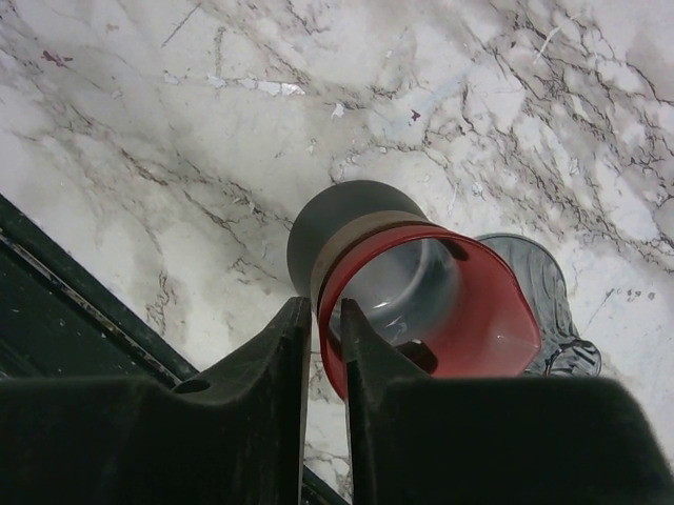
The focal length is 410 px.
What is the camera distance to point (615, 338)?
0.31m

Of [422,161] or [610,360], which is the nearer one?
[422,161]

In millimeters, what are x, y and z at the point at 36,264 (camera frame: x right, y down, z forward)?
(-180, 5, 242)

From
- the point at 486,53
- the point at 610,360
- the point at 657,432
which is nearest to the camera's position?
the point at 486,53

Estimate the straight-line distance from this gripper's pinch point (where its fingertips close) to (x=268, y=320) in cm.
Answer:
12.8

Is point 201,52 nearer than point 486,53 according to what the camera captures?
Yes

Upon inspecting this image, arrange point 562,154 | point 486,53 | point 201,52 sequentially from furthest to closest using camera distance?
point 562,154
point 486,53
point 201,52

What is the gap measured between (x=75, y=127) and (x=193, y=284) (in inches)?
4.29

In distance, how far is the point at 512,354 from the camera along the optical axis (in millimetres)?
154

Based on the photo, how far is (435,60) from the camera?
0.24 metres

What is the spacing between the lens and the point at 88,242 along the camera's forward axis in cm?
24.2

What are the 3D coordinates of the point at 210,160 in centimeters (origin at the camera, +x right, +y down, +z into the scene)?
(-7.6, -5.5, 24.0)

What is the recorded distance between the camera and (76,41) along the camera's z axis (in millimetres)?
217

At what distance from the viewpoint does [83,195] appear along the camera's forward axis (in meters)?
0.23

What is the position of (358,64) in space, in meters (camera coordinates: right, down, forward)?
(0.011, -0.111, 0.239)

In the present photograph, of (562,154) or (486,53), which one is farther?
(562,154)

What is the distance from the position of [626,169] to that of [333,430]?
27.2 centimetres

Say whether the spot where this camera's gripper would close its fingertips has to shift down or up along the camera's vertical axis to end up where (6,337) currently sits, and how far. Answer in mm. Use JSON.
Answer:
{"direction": "down", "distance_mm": 30}

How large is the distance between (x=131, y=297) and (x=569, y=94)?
30.3 centimetres

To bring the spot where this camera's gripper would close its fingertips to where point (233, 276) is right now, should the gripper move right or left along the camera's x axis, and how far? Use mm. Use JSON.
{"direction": "left", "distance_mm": 61}

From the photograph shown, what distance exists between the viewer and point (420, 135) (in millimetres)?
253

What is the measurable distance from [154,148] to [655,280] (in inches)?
13.97

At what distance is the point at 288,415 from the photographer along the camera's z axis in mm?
90

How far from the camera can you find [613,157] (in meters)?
0.27

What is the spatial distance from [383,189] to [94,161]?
16.9cm

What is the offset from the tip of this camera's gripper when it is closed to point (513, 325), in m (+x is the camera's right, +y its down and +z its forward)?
(0.071, 0.007, 0.005)

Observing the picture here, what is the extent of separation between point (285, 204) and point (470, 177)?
11.8 centimetres
